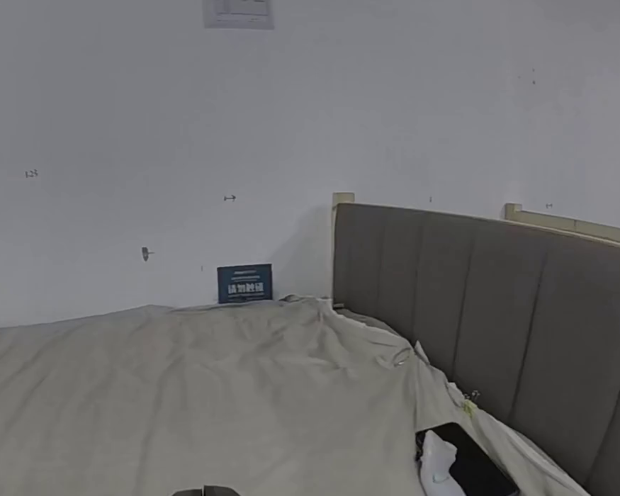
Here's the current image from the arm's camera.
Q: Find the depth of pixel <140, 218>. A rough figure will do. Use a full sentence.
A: Pixel <140, 218> lies at roughly 113 cm from the camera.
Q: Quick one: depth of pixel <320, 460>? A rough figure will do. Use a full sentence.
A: From the lens, pixel <320, 460> is about 47 cm away.
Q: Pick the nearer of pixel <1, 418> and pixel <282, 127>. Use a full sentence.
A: The nearer to the camera, of pixel <1, 418> and pixel <282, 127>, is pixel <1, 418>.
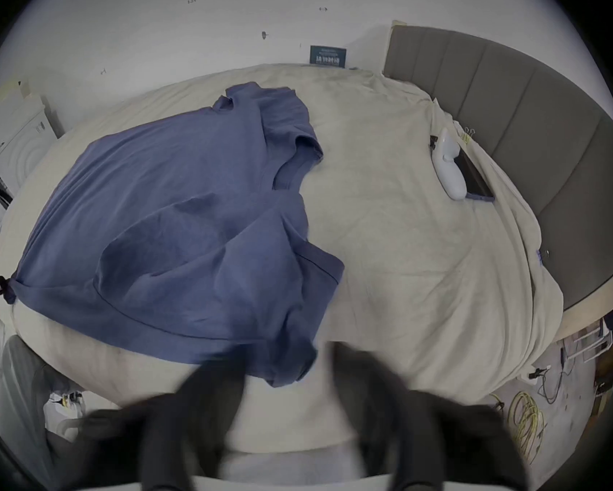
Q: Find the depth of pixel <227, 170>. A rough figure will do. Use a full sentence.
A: Pixel <227, 170> lies at roughly 24 cm from the camera.
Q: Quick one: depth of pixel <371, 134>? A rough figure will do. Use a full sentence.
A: From the lens, pixel <371, 134> is about 30 cm away.
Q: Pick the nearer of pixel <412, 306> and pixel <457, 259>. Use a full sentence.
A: The nearer to the camera, of pixel <412, 306> and pixel <457, 259>, is pixel <412, 306>.
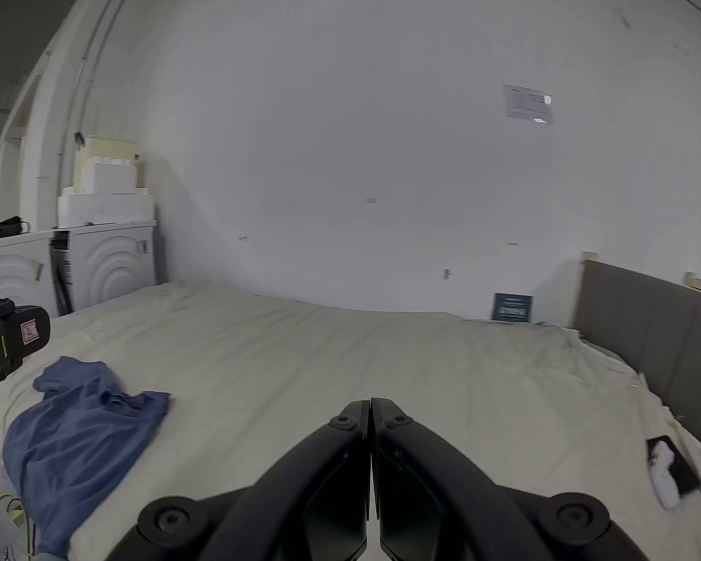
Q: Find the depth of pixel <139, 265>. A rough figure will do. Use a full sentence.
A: Pixel <139, 265> lies at roughly 129 cm from the camera.
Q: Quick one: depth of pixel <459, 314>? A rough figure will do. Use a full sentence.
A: From the lens, pixel <459, 314> is about 114 cm away.
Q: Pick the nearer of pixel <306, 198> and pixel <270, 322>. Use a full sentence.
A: The nearer to the camera, of pixel <306, 198> and pixel <270, 322>, is pixel <270, 322>.
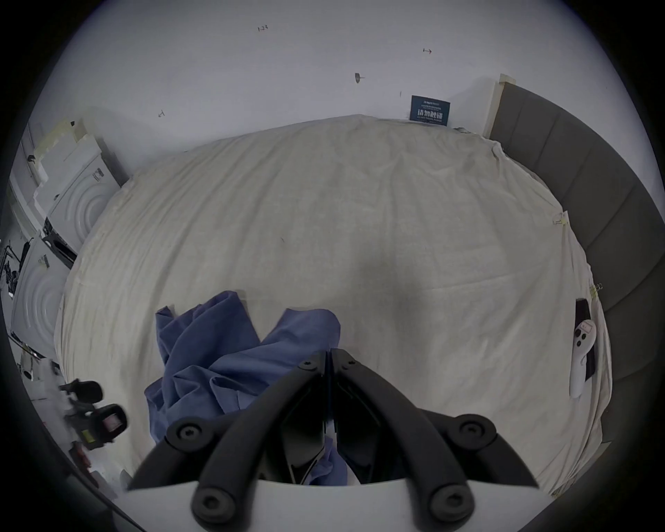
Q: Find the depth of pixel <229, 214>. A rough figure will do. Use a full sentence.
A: Pixel <229, 214> lies at roughly 34 cm from the camera.
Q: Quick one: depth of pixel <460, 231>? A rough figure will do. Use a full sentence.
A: From the lens, pixel <460, 231> is about 28 cm away.
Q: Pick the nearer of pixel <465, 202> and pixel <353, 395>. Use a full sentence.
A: The nearer to the camera, of pixel <465, 202> and pixel <353, 395>, is pixel <353, 395>.
